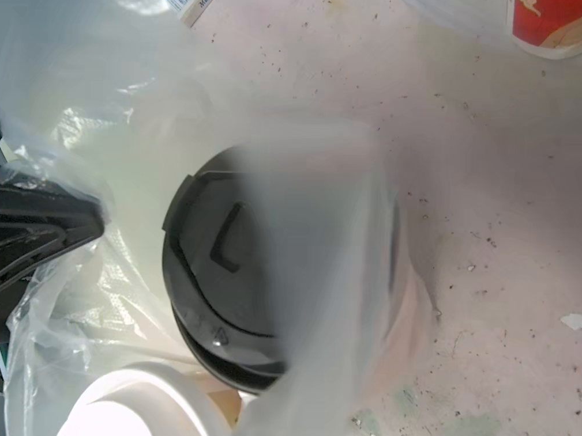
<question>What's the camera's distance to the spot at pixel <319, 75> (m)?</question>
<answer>0.351m</answer>
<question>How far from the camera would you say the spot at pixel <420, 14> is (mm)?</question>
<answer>334mm</answer>
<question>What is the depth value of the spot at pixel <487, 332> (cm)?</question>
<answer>27.0cm</answer>
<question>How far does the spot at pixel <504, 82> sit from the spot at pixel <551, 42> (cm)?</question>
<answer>3.3cm</answer>
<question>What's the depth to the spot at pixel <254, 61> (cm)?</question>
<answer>37.6cm</answer>
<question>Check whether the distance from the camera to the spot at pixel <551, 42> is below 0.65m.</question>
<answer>yes</answer>
